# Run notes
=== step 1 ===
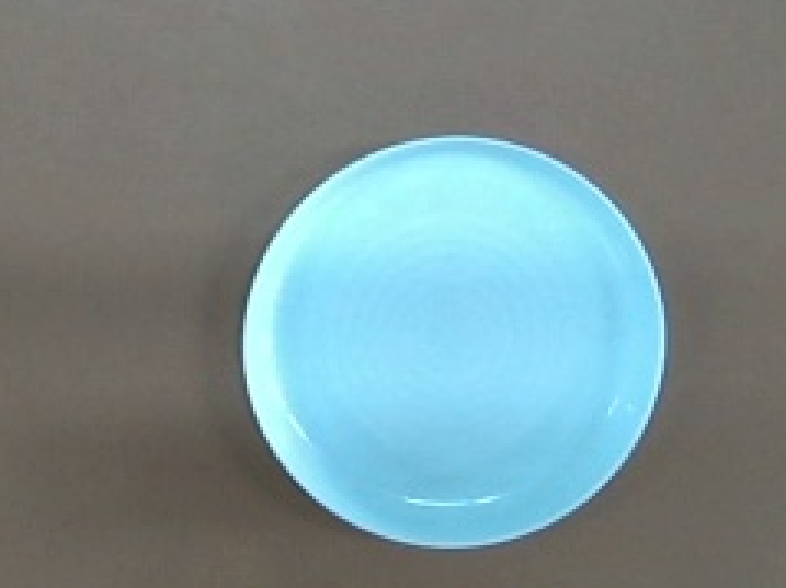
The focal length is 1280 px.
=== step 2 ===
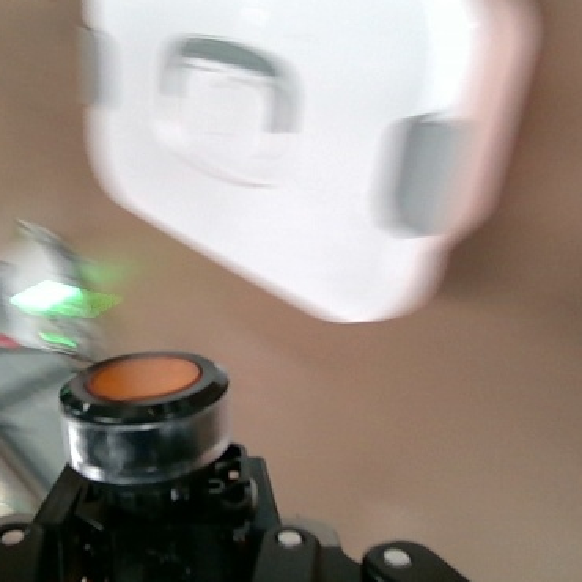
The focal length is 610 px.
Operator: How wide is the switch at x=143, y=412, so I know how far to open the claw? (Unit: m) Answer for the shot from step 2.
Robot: 0.035
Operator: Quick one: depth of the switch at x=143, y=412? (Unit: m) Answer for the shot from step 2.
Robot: 0.125
